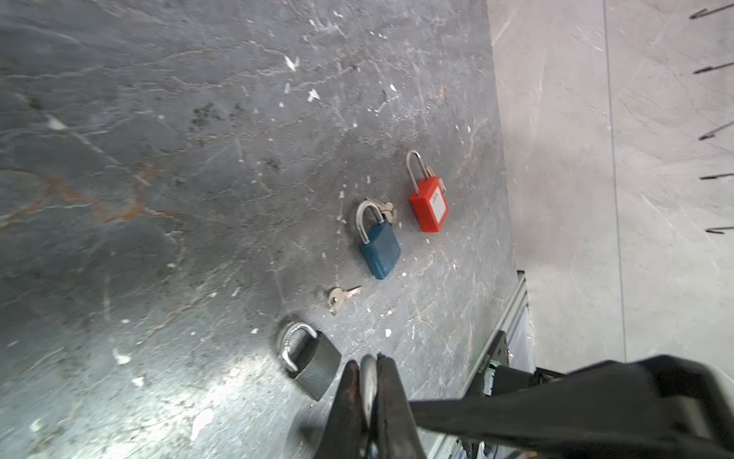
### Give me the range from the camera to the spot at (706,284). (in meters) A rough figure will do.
0.50 meters

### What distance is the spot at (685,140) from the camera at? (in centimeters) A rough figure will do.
47 centimeters

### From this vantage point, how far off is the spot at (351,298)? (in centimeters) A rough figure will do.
24 centimeters

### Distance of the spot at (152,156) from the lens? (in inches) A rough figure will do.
5 inches

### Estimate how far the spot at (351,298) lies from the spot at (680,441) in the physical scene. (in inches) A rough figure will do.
7 inches

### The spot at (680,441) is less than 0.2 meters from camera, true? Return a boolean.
true

